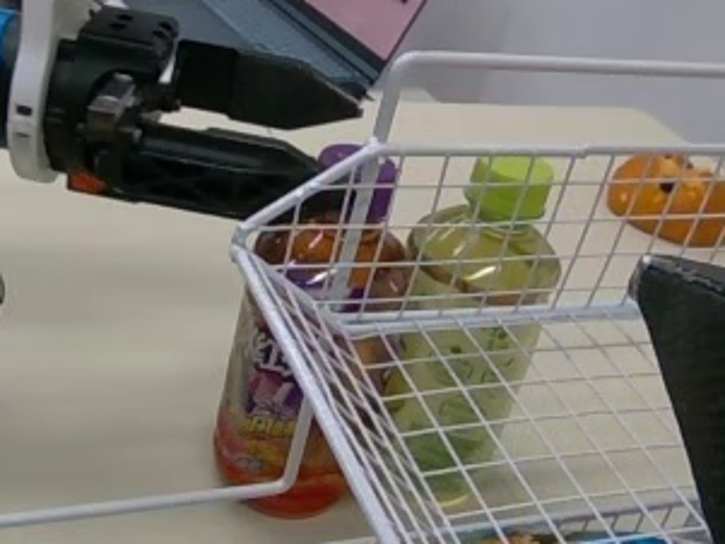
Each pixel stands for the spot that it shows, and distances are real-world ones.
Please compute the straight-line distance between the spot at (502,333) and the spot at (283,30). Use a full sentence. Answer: From the spot at (502,333) to the spot at (283,30) it is 959 millimeters.
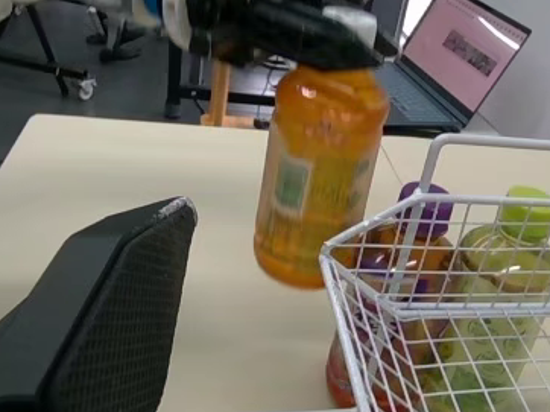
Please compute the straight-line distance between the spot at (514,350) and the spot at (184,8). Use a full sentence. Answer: From the spot at (514,350) to the spot at (184,8) it is 261 millimeters.
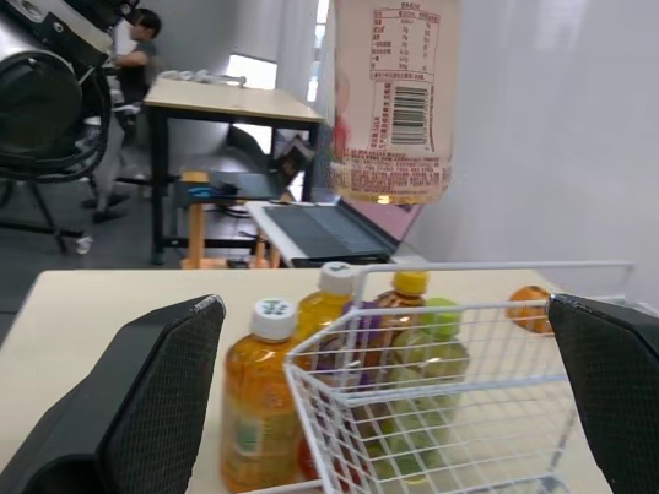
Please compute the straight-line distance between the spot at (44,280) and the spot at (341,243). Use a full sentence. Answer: From the spot at (44,280) to the spot at (341,243) it is 724 millimeters.
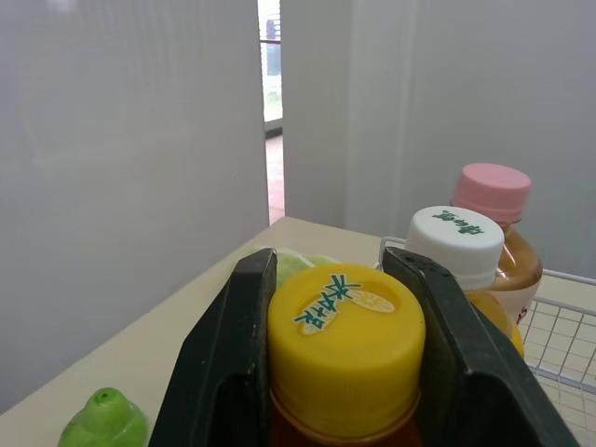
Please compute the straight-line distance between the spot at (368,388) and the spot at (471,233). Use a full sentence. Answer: From the spot at (368,388) to the spot at (471,233) it is 77 millimeters.
